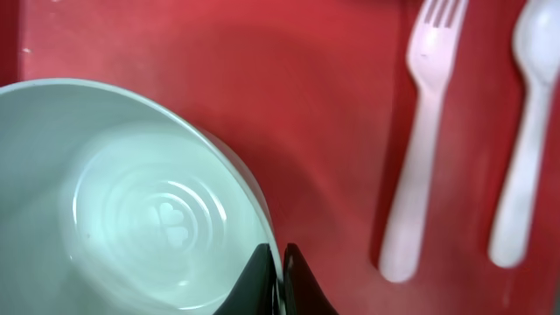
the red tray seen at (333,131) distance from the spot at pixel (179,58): 3.2 inches
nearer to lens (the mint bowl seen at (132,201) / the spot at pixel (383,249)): the mint bowl seen at (132,201)
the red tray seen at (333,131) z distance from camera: 5.7 inches
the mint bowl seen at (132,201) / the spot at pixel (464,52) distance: 7.2 inches
